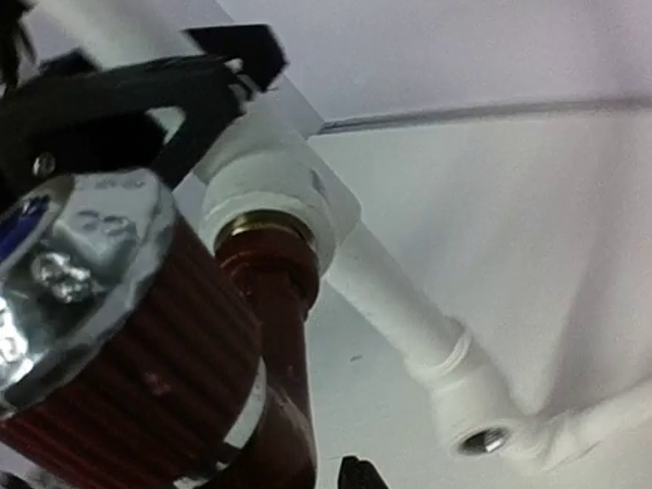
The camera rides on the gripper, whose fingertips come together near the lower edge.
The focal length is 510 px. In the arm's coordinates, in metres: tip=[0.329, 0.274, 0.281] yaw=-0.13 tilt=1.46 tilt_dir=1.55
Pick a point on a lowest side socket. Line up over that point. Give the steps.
Lowest side socket: pixel (264, 194)
Where the gripper would land: (279, 487)
Offset right in the picture ≈ 0.015 m, ignoring height (the point only appears left of the landing spot because of the viewpoint)
Offset up in the picture ≈ 0.070 m
Picture right, in the arm's axes = (cos(yaw), sin(yaw)) = (cos(-0.13), sin(-0.13)) = (0.992, -0.130)
Picture up, in the arm's axes = (-sin(yaw), cos(yaw)) = (0.130, 0.992)
Move = offset right × picture right + offset up × picture up = 0.015 × (0.992, -0.130) + 0.070 × (0.130, 0.992) = (0.024, 0.067) m
New position = tip + move = (0.329, 0.274) + (0.024, 0.067) = (0.353, 0.341) m
Length of the move = √(0.024² + 0.067²) = 0.071 m
Lined up before moving (within 0.02 m)? 0.071 ≥ 0.02, so no
